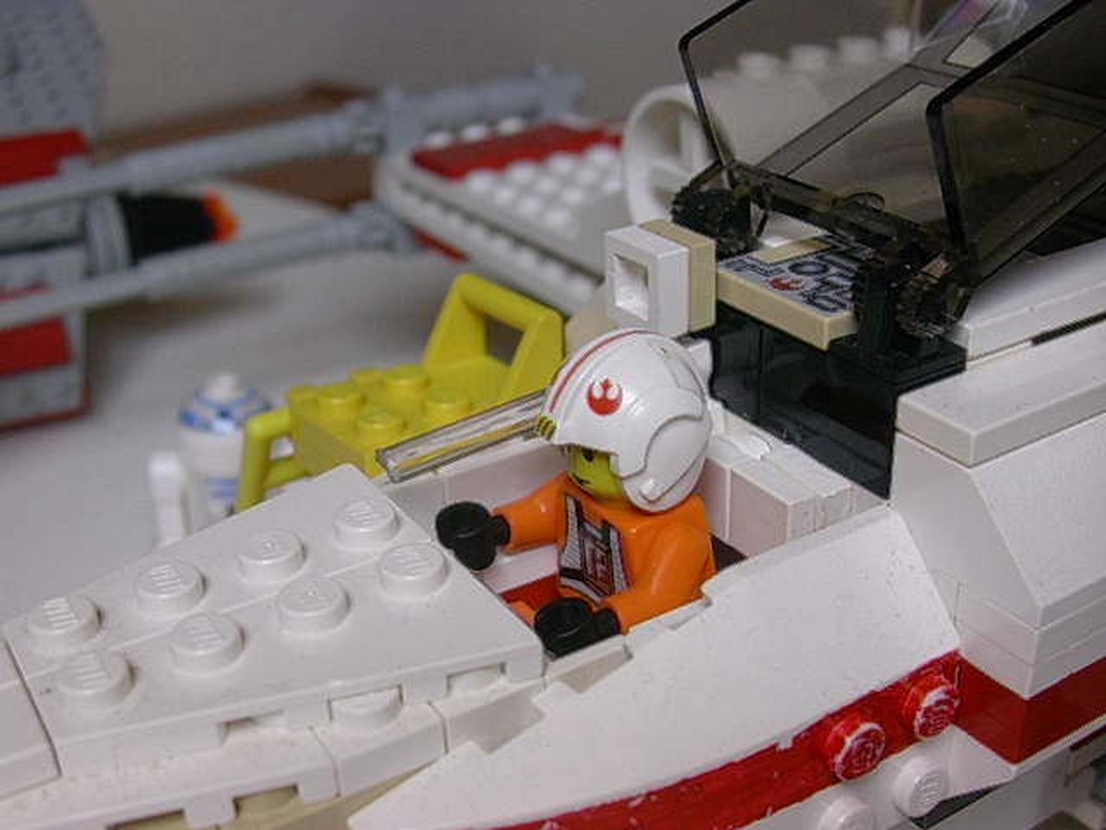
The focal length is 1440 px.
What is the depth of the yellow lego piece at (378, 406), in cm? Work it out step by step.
Edge pixels: (236, 492), (562, 318)
Real span ≈ 3.8 cm
Span in the image = sqrt((562 - 236)^2 + (492 - 318)^2) = 370 px
Depth = focal length * real span / span in the image = 1440 * 3.8 / 370 = 14.8 cm
